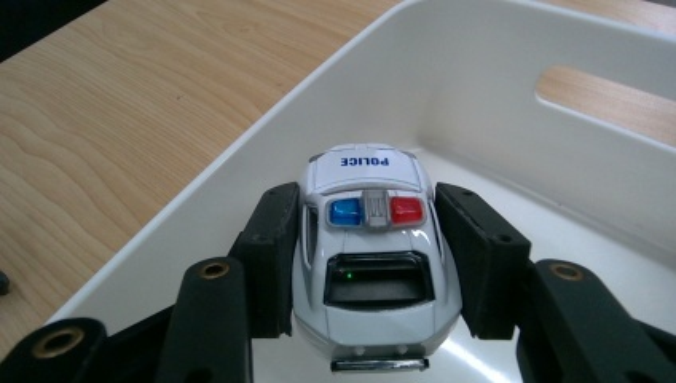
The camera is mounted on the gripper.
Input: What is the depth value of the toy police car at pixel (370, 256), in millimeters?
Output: Close to 82 millimeters.
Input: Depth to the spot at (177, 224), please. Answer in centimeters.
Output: 10.5 centimeters from the camera.
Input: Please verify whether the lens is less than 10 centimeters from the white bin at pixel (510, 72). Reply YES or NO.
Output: NO
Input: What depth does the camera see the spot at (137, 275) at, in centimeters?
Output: Approximately 10.0 centimeters.
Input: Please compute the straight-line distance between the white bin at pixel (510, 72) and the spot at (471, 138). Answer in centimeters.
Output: ~4.5 centimeters
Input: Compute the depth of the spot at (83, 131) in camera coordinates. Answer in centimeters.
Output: I'd say 25.3 centimeters.
